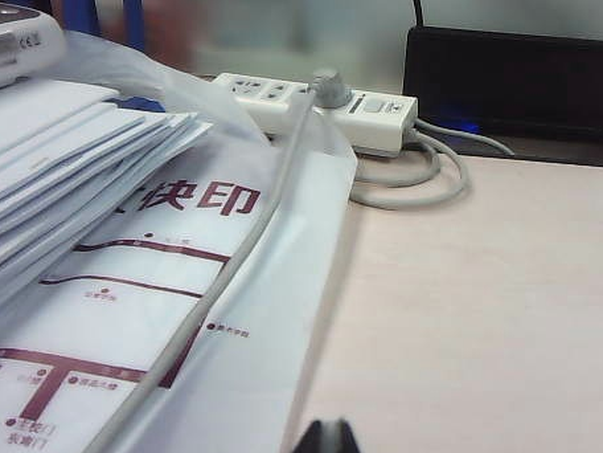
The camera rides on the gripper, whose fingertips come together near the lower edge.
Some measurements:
(1) Is the power strip inside 91 centimetres of the manipulator's finger tips? (yes/no)
Solution: yes
